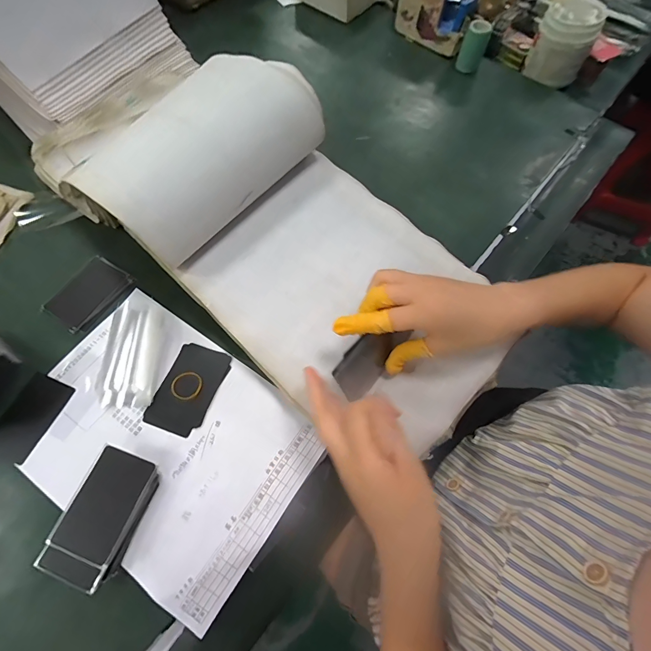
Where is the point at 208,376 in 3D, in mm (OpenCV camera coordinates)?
(-131, 57, 394)

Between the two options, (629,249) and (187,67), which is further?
(629,249)

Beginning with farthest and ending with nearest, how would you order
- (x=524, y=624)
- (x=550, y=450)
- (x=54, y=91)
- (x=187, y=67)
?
(x=187, y=67) > (x=54, y=91) > (x=550, y=450) > (x=524, y=624)

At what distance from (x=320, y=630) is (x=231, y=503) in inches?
35.31

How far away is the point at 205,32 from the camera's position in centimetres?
65.3

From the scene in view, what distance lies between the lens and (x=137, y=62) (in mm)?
569

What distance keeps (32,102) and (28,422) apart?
44.0 cm

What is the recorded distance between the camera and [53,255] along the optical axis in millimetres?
447

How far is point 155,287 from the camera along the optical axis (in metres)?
0.438

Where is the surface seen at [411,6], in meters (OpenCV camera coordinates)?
(0.152, -0.563, 0.623)

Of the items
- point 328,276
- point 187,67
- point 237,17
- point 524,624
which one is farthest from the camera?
point 237,17

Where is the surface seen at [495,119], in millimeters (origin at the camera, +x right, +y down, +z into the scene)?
(278, -337, 577)

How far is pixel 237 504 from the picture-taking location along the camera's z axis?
343mm

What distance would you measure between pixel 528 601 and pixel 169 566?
0.292 meters

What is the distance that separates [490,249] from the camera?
1.624ft

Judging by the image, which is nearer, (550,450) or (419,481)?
(419,481)

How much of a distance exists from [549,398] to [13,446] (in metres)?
0.542

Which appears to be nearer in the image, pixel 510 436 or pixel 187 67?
pixel 510 436

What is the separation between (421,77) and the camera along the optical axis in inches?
24.84

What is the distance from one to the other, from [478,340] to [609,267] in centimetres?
19.0

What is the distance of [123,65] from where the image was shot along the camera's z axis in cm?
56.2

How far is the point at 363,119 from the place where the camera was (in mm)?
575

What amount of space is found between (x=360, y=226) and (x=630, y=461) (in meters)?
0.332
